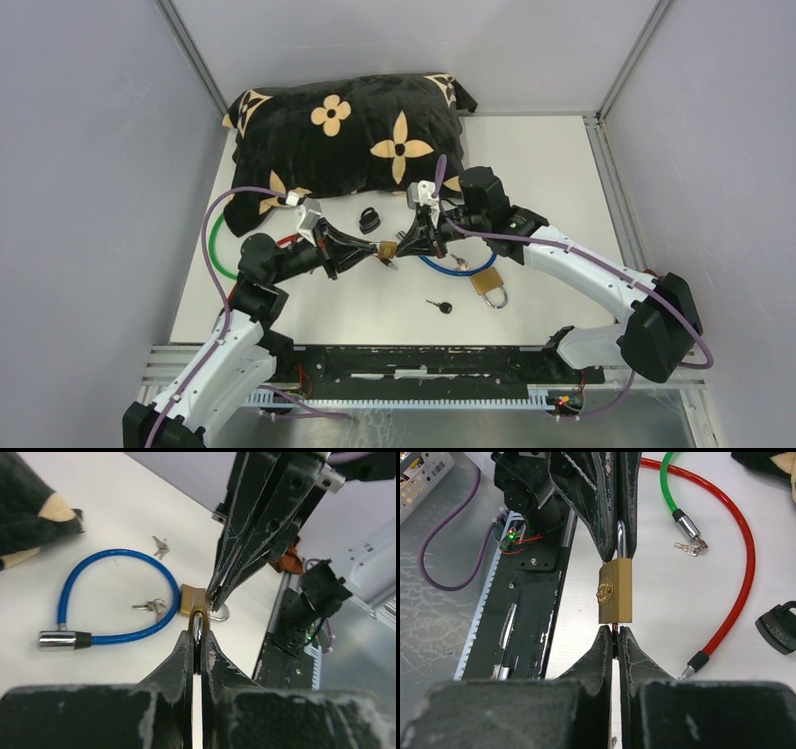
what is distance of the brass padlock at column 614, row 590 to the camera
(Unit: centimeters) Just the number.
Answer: 13
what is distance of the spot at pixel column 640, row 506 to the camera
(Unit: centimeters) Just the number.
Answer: 47
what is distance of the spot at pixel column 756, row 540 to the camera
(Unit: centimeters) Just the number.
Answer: 40
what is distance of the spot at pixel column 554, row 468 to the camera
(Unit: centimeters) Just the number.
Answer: 17
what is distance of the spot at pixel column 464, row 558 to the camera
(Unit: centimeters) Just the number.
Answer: 49
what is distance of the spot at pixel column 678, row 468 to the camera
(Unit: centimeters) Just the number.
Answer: 48
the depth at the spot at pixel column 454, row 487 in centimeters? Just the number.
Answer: 57
